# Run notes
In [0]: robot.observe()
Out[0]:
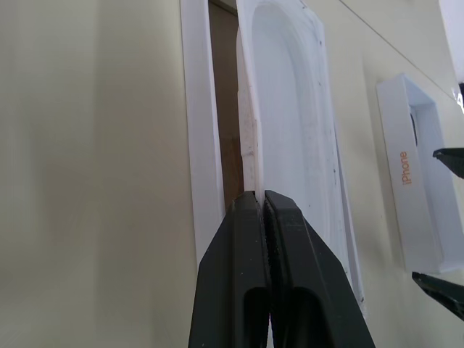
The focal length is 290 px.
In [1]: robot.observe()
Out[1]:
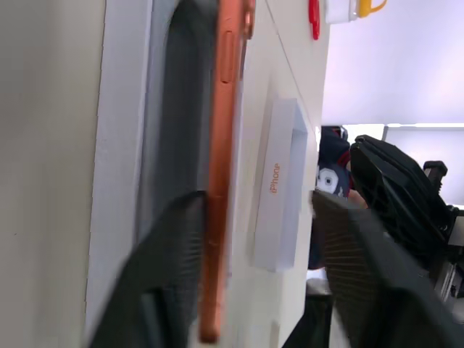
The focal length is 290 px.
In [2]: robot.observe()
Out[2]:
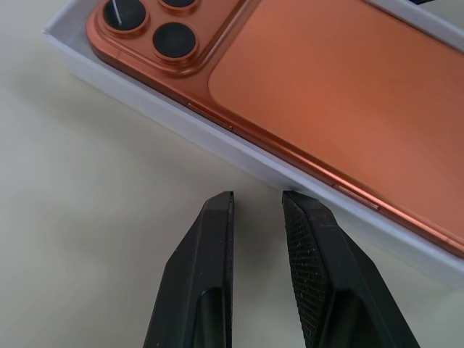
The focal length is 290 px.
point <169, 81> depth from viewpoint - 9.1 cm.
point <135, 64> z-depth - 9.1 cm.
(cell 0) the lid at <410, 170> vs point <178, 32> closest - Point <178, 32>.
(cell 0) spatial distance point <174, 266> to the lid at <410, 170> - 23.8 cm.
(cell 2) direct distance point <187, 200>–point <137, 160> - 2.4 cm.
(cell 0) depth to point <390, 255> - 24.6 cm.
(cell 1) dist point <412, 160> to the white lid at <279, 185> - 15.8 cm.
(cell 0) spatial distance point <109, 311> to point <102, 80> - 8.8 cm.
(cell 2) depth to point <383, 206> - 9.0 cm.
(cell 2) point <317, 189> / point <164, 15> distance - 7.6 cm.
